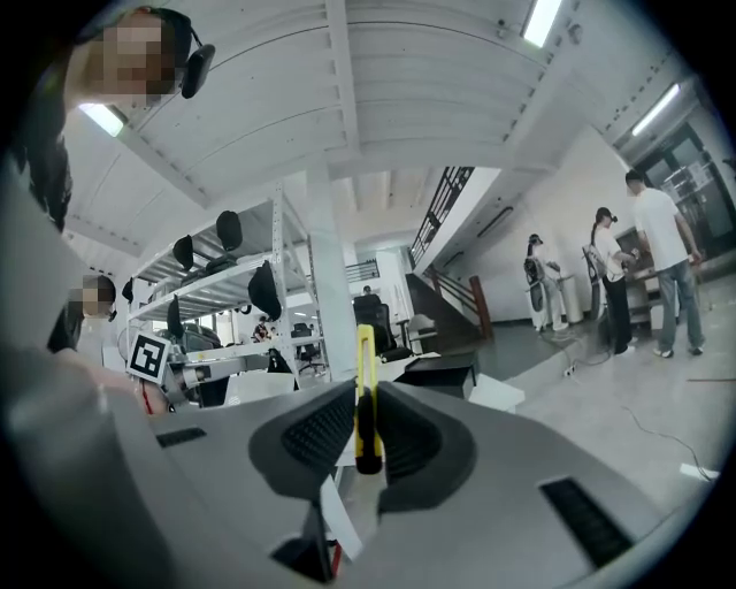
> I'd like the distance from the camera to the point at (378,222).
7092 millimetres
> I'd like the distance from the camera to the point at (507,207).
2553 millimetres
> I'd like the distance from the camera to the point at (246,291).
1148 millimetres
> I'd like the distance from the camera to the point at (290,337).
735 millimetres
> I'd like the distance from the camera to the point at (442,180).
3495 millimetres
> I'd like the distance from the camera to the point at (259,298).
669 millimetres
